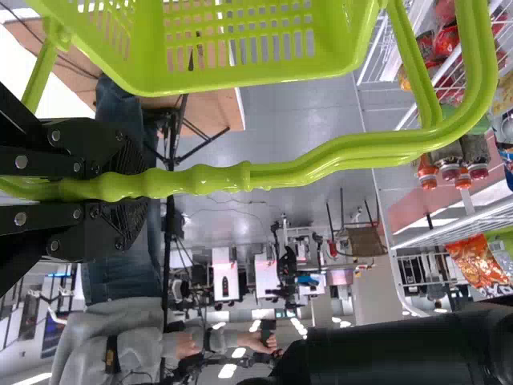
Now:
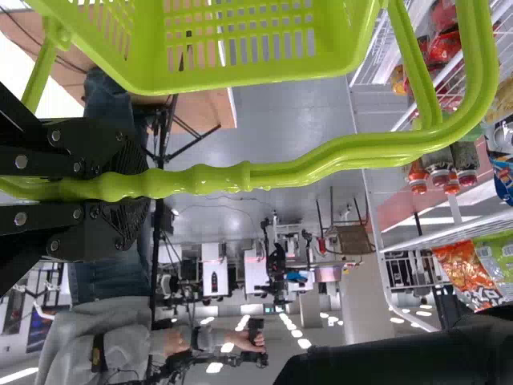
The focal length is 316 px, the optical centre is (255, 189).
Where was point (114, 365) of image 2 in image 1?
[127, 367]
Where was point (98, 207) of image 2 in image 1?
on the gripper
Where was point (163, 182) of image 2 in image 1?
moved
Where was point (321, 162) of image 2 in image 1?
moved
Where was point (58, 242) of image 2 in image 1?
on the gripper
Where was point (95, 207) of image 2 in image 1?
on the gripper
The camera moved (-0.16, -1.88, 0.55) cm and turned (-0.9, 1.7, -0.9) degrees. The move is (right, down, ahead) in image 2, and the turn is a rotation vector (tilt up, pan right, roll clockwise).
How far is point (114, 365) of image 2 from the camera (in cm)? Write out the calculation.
Same point in image 1: (127, 367)
Lens distortion: small
With the camera's turn undone = (127, 367) rotated by (0.9, -1.7, 0.9) degrees = (114, 361)
Shift in y = 361 - 365 = -4 px, too small to triangulate
Depth ≈ 104.6 cm
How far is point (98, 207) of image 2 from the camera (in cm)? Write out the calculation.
Same point in image 1: it moves with the camera, so can't triangulate
Depth ≈ 16.3 cm
